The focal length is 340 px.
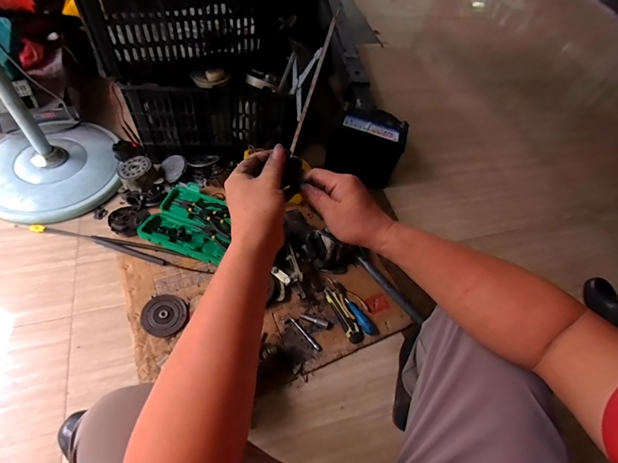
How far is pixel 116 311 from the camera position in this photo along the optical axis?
838 millimetres

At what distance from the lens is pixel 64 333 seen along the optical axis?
2.603 ft

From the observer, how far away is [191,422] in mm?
257

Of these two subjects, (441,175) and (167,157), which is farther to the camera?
(441,175)

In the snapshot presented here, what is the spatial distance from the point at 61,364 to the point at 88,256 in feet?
0.909

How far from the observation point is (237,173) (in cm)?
36.9

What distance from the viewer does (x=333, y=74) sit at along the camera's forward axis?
4.962 feet

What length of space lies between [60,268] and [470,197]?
1386 mm

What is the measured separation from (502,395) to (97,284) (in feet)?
2.990

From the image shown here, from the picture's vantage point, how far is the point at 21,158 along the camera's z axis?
3.288 feet

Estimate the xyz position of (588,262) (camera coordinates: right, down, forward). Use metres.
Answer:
(1.018, 0.113, 1.218)

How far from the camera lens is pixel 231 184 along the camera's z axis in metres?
0.365

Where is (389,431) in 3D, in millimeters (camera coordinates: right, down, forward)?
(188, 469, 786)

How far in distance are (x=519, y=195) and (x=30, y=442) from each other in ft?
5.530

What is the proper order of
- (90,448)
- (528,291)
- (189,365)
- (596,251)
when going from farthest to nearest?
(596,251) > (528,291) > (90,448) > (189,365)

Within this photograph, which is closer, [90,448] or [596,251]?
[90,448]

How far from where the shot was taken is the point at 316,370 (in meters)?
0.832

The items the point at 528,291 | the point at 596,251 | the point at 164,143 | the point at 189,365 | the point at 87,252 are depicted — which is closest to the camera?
the point at 189,365

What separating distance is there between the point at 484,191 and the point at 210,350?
136.7 cm

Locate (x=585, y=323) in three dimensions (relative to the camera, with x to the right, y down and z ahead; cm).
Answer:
(27.7, 9.2, 33.5)

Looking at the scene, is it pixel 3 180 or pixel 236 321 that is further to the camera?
pixel 3 180

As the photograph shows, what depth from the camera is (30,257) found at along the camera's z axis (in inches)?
35.22

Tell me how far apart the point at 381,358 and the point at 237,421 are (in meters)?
0.663
